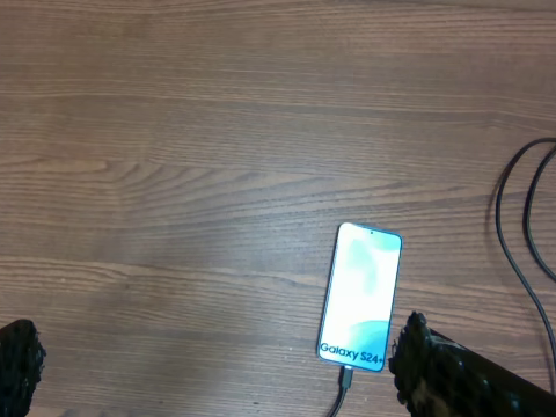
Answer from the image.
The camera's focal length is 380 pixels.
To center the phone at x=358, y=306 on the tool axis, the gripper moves 15.3 centimeters right and 21.6 centimeters down.
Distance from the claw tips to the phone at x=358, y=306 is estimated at 37.5 centimeters.
